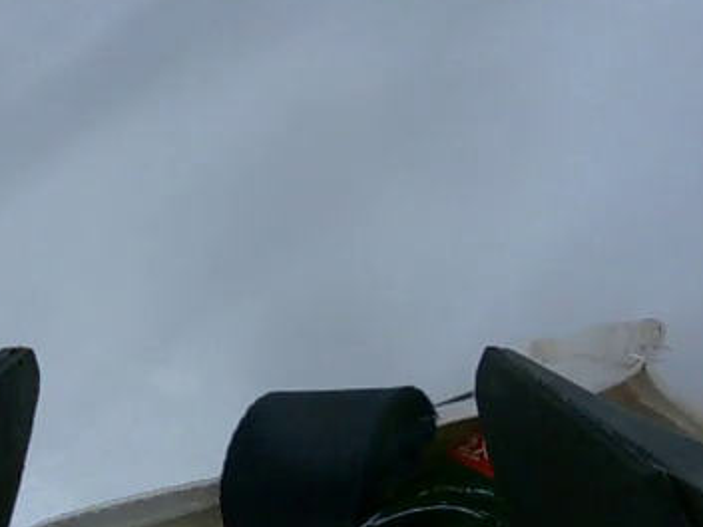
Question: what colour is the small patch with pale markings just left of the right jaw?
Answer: red

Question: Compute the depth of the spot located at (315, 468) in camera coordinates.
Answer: From the viewpoint of this photo, the spot located at (315, 468) is 19.9 centimetres away.

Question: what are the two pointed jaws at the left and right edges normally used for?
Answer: gripping and picking up objects

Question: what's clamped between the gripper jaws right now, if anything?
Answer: nothing, the jaws are open

